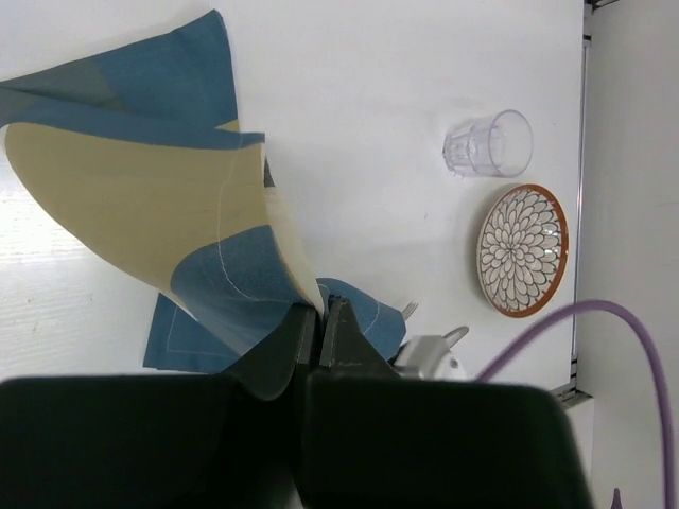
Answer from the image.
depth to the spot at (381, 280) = 54.9cm
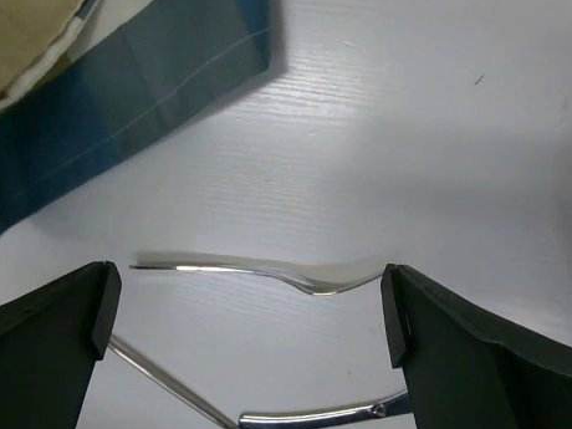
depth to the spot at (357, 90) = 29.6cm
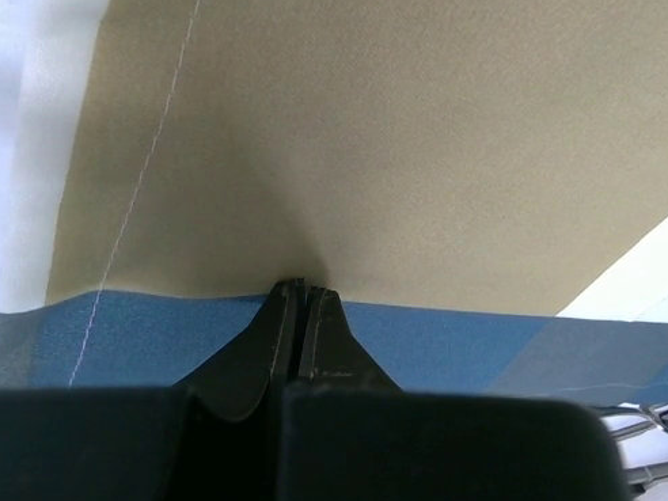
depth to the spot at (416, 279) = 16.3cm
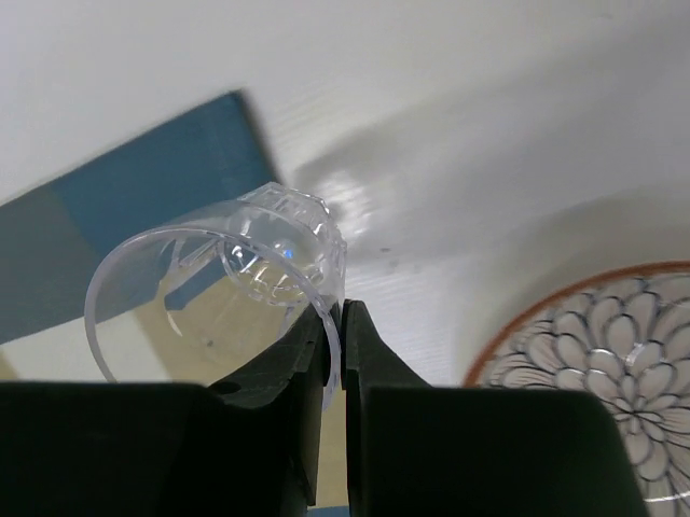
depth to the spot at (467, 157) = 22.3cm
